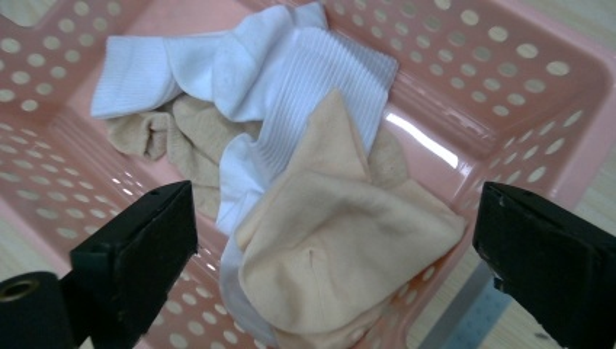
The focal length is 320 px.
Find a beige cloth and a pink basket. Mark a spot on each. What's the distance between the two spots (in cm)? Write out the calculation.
Beige cloth: at (339, 237), depth: about 17.3 cm
Pink basket: at (501, 105), depth: about 18.1 cm
Gap in the image plane: about 12.0 cm
Depth gap = 18.1 - 17.3 = 0.8 cm
Total distance = sqrt(gap in the image plane^2 + depth gap^2) = sqrt(12.0^2 + 0.8^2) = 12.0 cm
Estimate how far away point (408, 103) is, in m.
0.211
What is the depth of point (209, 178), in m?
0.201
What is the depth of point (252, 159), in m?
0.175
